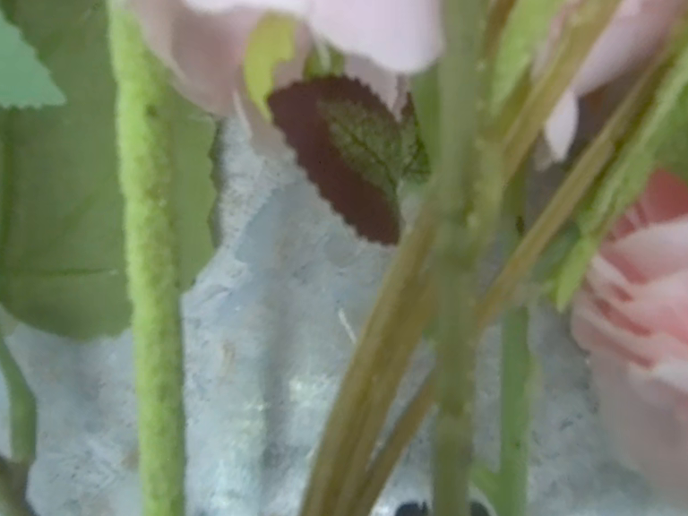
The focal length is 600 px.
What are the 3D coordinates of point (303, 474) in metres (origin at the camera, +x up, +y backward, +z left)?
(-0.038, -0.123, 0.007)

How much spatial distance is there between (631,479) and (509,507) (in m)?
0.023

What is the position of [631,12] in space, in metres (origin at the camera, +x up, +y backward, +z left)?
(0.026, -0.061, -0.032)

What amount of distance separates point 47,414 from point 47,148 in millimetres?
49

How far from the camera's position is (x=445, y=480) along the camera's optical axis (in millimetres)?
72

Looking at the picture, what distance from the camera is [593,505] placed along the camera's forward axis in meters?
0.113

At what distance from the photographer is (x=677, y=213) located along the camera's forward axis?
0.073 metres

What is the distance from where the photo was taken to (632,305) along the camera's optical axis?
71 millimetres

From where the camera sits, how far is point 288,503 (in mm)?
125

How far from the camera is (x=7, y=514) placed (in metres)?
0.129

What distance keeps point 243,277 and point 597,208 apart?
2.74 inches

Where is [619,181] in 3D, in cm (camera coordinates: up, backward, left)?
(0.9, -6.9, -3.4)

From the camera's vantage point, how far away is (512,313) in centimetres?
10.7

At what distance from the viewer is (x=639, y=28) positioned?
6.4 cm

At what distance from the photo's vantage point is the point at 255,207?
11.6cm
